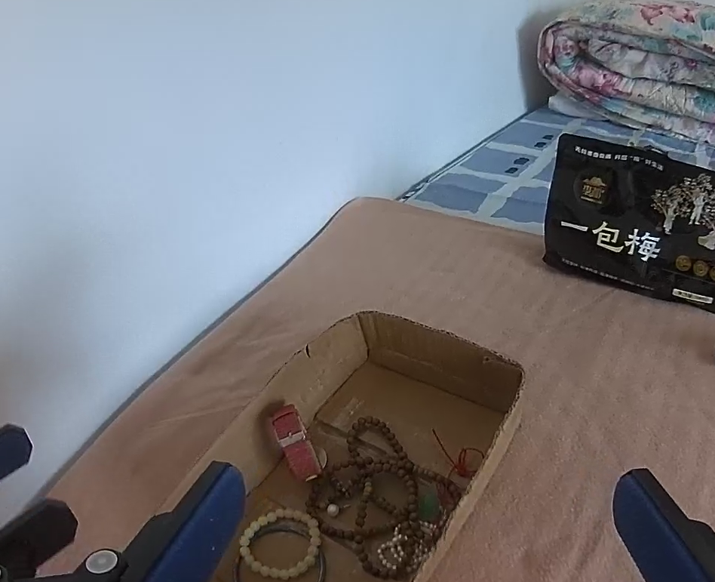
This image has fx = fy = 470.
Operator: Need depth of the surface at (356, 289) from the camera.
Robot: 53.4 centimetres.
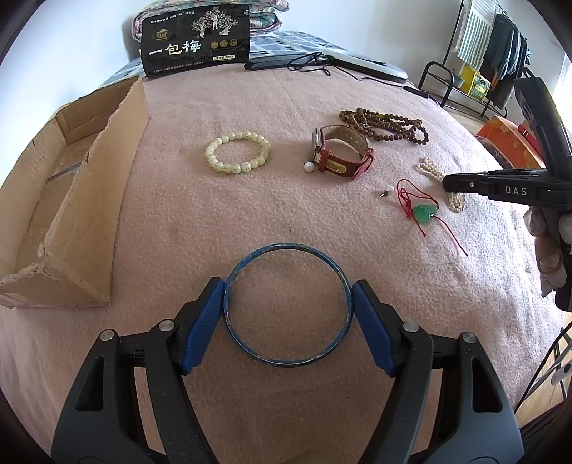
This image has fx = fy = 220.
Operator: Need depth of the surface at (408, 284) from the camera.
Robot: 12.8 centimetres.
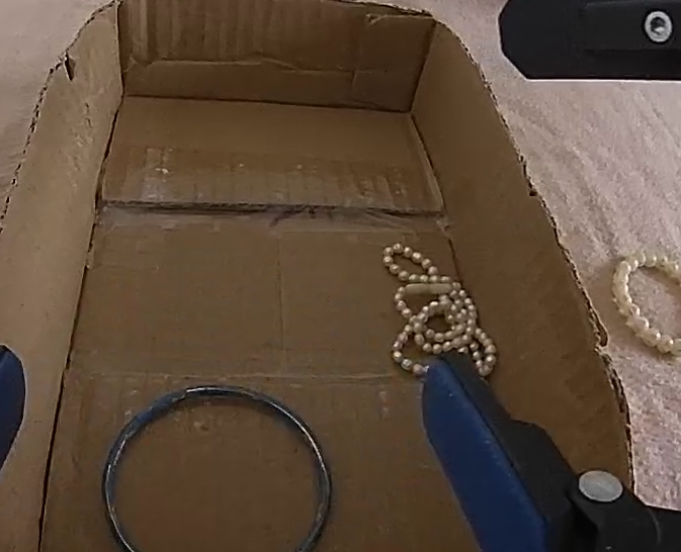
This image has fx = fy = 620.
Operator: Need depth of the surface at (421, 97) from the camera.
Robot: 30.8 centimetres.
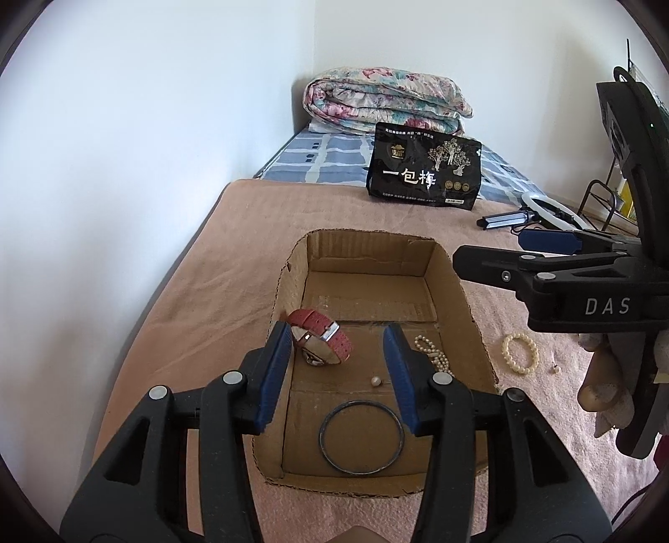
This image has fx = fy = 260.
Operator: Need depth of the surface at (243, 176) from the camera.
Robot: 57.6 centimetres.
